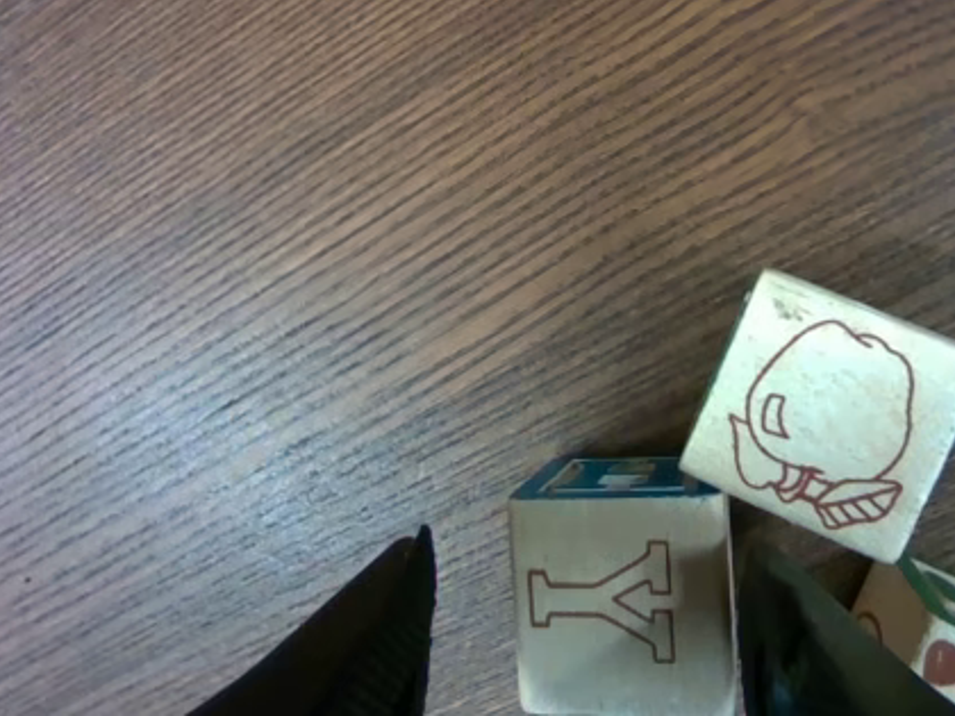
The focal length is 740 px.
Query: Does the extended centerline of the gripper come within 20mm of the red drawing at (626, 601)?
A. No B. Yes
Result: B
